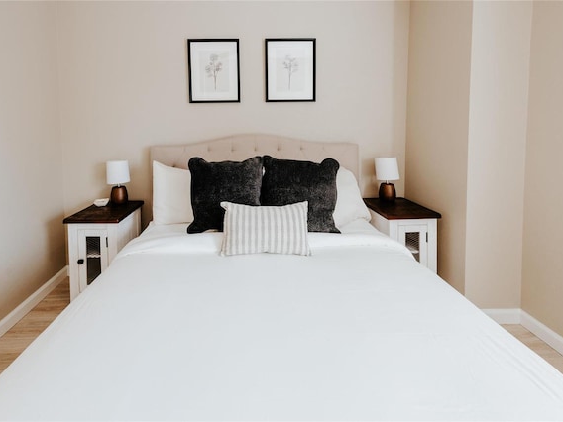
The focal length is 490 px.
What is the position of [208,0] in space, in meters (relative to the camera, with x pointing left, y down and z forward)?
(0.55, -1.58, 3.69)

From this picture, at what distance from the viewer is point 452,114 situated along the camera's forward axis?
3.16m

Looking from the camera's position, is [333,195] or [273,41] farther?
[273,41]

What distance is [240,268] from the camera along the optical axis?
2301 mm

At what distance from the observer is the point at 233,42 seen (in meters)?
3.72

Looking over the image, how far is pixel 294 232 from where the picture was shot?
2583 millimetres

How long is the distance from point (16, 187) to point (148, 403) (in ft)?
8.05

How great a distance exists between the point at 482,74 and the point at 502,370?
2.09 meters

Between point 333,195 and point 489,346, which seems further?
point 333,195

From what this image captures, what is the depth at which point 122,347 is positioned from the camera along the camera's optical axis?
148 centimetres

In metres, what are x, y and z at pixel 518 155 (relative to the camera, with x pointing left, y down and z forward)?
(-1.42, -0.33, 2.96)

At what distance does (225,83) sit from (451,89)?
164cm

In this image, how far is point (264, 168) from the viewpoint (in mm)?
3187

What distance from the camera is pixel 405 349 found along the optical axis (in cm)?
145

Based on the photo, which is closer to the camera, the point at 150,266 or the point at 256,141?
the point at 150,266

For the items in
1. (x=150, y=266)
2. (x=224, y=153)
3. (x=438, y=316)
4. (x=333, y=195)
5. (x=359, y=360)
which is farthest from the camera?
(x=224, y=153)

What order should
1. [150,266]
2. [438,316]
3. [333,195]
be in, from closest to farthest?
[438,316], [150,266], [333,195]

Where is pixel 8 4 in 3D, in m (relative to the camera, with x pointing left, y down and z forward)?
(1.68, -1.27, 3.01)

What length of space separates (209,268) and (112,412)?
1.17 m

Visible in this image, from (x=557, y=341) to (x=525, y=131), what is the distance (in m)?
1.21

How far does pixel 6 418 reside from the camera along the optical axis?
1.14m

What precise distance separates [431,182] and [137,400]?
2793mm

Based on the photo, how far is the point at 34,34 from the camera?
131 inches
